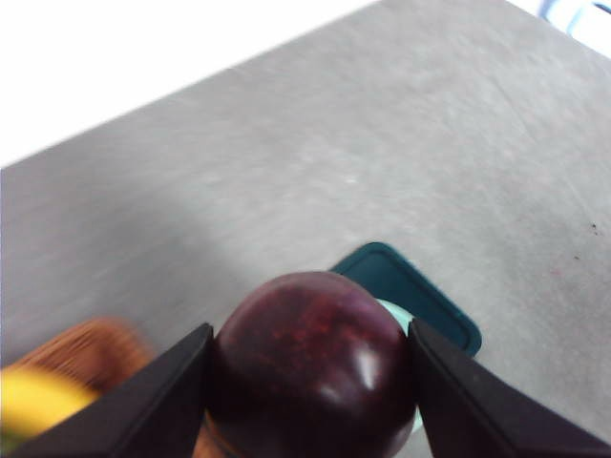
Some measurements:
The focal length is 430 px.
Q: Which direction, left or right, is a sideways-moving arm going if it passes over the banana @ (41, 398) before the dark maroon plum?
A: right
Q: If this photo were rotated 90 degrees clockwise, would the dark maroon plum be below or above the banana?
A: below
